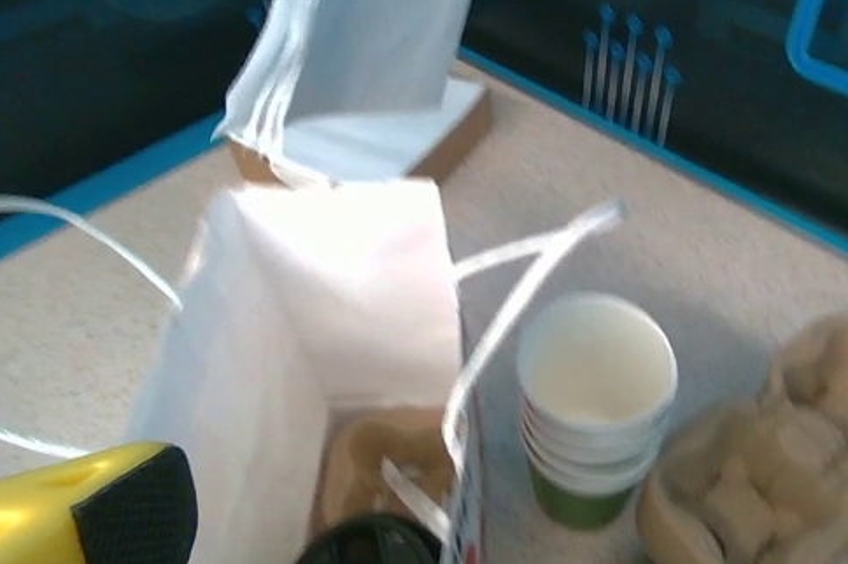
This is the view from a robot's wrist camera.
Which would survive longer if the image were gradually cropped from the right: the paper cup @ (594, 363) or the brown cardboard carrier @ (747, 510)?
the paper cup

If the brown cardboard carrier is struck on the side facing toward the paper cup, which way does it get knocked from the camera's view, left or right?
right

